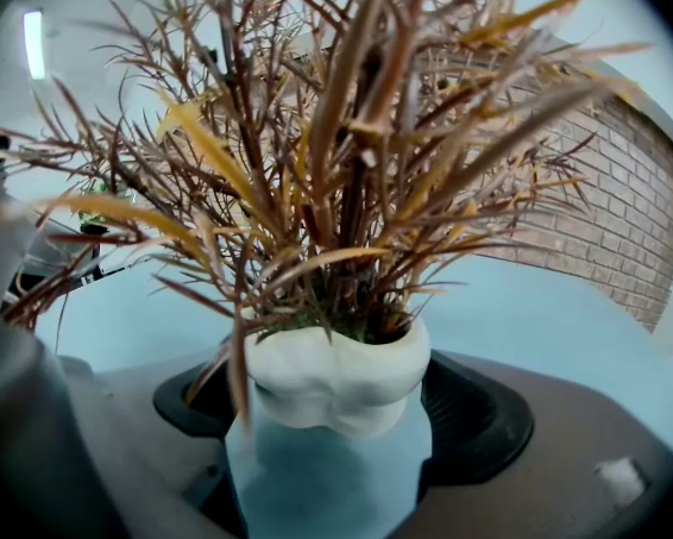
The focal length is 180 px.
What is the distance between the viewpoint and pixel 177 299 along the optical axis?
7.93 inches

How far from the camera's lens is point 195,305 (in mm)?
194

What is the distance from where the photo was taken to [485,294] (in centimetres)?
23.7

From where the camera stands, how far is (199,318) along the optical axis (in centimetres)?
17.3

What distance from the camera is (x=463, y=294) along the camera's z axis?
0.239 m

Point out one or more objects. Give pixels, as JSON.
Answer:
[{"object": "small white pot", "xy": [335, 380]}]

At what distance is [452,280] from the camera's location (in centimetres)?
28.3

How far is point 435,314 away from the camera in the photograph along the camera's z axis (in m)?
0.198

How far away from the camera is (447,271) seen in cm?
31.6
